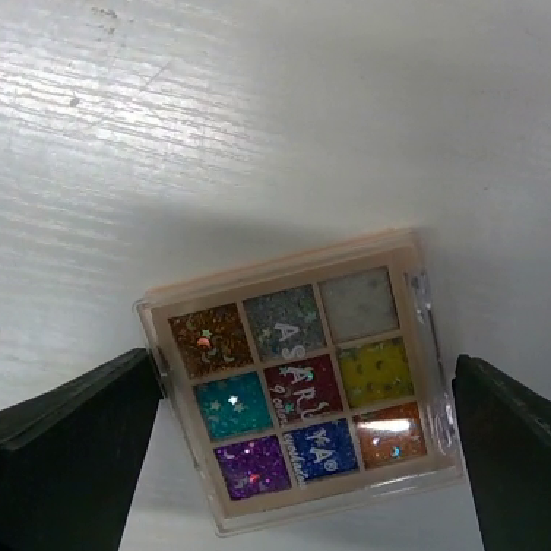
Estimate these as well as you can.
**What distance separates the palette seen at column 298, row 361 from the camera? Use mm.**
approx. 149 mm

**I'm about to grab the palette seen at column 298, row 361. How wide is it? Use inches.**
approx. 2.8 in

